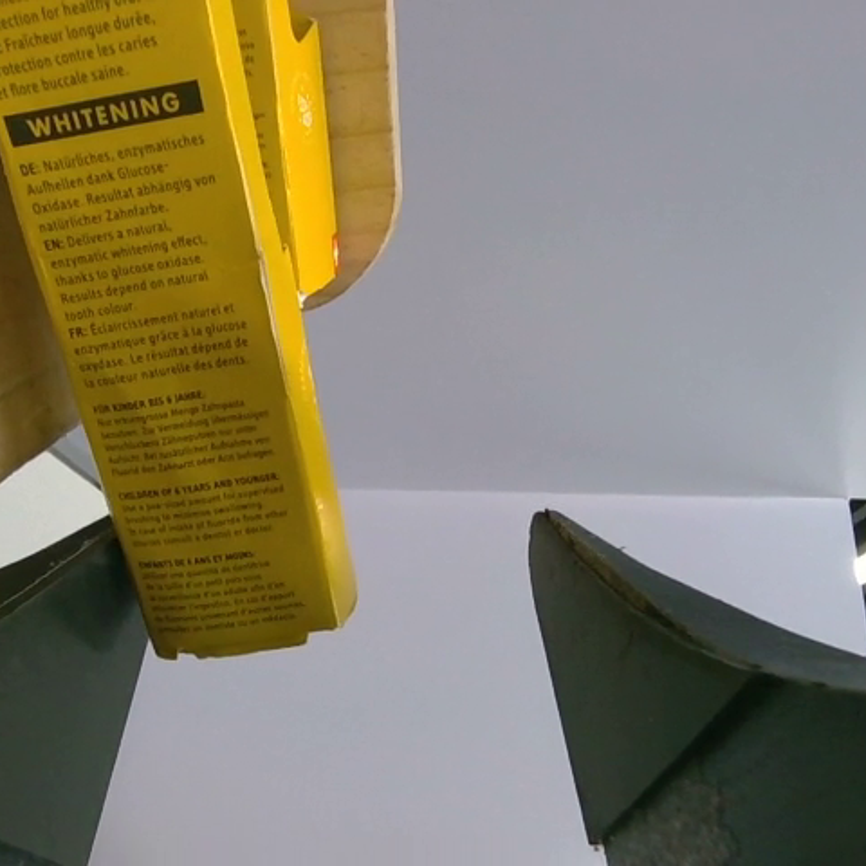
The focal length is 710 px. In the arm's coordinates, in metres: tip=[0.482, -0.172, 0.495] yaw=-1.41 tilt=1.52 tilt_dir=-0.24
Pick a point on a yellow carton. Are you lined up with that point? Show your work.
Yellow carton: pixel (114, 98)
Spot straight below the gripper: (132, 525)
Offset right in the picture ≈ -0.075 m
Offset up in the picture ≈ 0.046 m
Picture right, in the arm's axes = (cos(yaw), sin(yaw)) = (cos(-1.41), sin(-1.41)) = (0.160, -0.987)
Picture up, in the arm's axes = (-sin(yaw), cos(yaw)) = (0.987, 0.160)
Move = offset right × picture right + offset up × picture up = -0.075 × (0.160, -0.987) + 0.046 × (0.987, 0.160) = (0.033, 0.081) m
Target = tip + move = (0.482, -0.172) + (0.033, 0.081) = (0.515, -0.091) m
Length of the move = √(0.033² + 0.081²) = 0.087 m
Lined up (within 0.02 m)? 0.087 ≥ 0.02, so no
